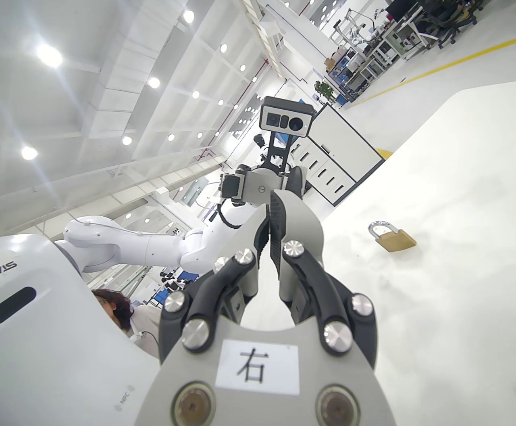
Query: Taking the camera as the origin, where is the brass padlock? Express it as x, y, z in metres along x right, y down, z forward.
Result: (0.205, 0.053, 0.278)
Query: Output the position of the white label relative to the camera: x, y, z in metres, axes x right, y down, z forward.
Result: (-0.002, 0.043, 0.050)
